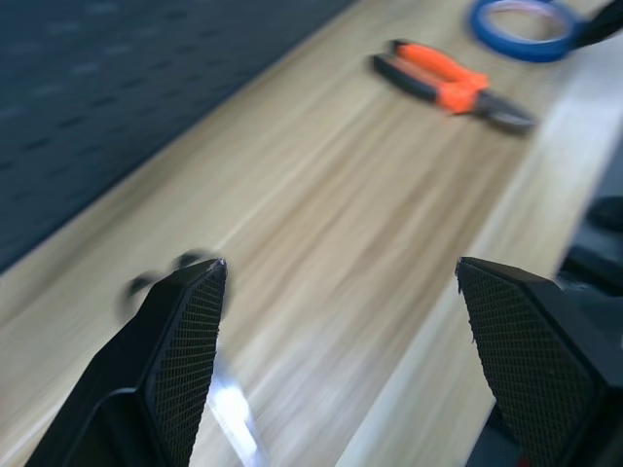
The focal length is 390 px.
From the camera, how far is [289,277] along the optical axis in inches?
9.86

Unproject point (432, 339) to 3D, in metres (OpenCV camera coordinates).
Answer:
(0.073, 0.063, 0.232)

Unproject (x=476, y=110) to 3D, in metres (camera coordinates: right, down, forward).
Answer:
(0.139, -0.105, 0.322)

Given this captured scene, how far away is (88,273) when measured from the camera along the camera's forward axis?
250mm

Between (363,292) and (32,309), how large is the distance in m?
0.209

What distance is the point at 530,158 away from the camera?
11.99 inches

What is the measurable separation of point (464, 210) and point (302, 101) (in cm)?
16.2

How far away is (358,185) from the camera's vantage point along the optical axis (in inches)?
11.32

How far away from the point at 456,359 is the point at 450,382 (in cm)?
1.4

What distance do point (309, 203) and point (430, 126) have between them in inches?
5.05

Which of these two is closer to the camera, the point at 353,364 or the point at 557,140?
the point at 353,364

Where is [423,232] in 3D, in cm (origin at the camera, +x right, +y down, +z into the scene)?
(7.9, -0.2, 26.9)

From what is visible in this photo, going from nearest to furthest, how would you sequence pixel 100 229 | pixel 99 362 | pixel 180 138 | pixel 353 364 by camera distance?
pixel 99 362 → pixel 353 364 → pixel 100 229 → pixel 180 138

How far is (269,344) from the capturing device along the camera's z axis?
0.229 m

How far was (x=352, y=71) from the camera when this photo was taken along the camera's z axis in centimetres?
35.1

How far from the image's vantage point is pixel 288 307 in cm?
24.1

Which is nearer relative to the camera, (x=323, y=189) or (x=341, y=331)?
(x=341, y=331)

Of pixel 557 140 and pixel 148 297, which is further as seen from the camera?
pixel 557 140

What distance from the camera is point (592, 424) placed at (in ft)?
0.192

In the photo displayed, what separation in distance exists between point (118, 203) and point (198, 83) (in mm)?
107

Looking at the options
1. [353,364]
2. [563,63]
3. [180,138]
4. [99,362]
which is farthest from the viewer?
[563,63]

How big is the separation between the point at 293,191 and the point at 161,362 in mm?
227

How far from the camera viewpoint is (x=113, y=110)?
0.242 m
